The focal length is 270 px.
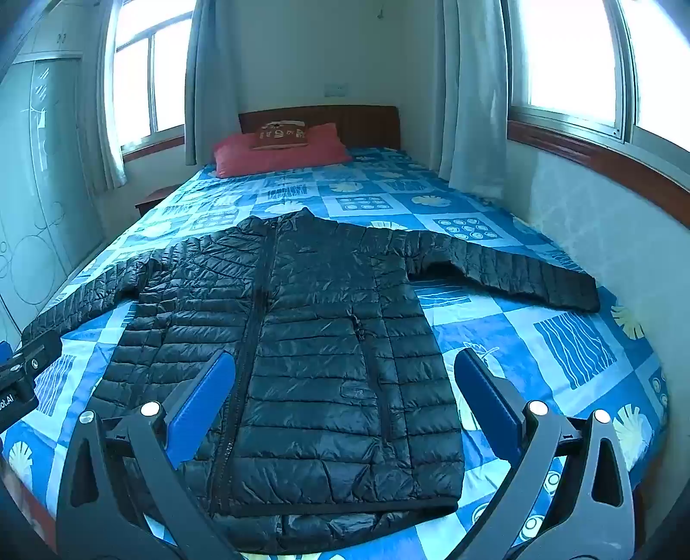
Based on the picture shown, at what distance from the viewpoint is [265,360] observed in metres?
0.32

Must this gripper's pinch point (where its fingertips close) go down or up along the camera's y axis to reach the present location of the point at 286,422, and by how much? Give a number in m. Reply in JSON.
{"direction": "down", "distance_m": 0.114}

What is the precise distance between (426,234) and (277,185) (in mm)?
726

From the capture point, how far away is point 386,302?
16.34 inches

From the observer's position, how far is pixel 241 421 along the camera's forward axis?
0.25 m

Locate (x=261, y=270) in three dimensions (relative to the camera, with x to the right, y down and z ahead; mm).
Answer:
(-156, -20, 495)

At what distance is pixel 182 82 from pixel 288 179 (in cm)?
152.4

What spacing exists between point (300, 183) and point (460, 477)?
1.08 metres

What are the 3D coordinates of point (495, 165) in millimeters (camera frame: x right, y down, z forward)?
(470, -357, 672)

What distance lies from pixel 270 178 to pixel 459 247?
96.5cm

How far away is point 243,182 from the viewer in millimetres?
1147

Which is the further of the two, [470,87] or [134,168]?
[134,168]

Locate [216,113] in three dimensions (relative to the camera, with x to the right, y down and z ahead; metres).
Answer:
(-0.864, -1.142, 1.402)

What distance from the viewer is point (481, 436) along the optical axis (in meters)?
0.23

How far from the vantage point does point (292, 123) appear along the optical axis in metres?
1.41

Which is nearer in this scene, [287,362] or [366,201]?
[287,362]

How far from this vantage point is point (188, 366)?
300 millimetres

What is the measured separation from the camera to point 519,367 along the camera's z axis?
0.996 ft

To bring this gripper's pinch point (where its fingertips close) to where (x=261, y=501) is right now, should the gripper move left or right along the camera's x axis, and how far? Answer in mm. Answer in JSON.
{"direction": "left", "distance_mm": 76}

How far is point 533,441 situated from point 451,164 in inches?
40.06

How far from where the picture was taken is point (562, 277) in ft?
1.41

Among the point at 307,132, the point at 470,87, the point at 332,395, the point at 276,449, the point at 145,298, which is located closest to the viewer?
the point at 276,449

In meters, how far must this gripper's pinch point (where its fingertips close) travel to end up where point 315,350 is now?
0.22

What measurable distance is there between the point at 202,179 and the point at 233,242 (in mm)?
1053

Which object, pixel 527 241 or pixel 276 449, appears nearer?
pixel 276 449

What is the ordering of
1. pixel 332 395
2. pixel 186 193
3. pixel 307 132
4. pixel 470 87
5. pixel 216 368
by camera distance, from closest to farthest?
pixel 216 368, pixel 332 395, pixel 470 87, pixel 186 193, pixel 307 132

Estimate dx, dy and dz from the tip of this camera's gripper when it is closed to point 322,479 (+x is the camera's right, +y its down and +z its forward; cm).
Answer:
(-2.0, 15.0, 7.1)
